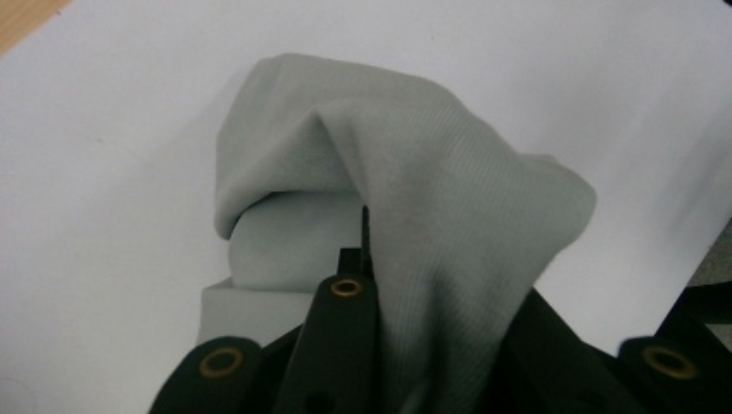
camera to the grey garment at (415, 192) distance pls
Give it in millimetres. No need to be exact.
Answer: I'd say 74 mm.
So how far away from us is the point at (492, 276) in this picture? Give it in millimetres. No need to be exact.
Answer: It's roughly 68 mm from the lens.
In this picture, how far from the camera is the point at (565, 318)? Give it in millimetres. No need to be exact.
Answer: Looks like 273 mm.
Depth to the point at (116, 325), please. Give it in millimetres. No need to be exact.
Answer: Looks like 246 mm.
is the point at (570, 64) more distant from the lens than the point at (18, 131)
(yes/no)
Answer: Yes.
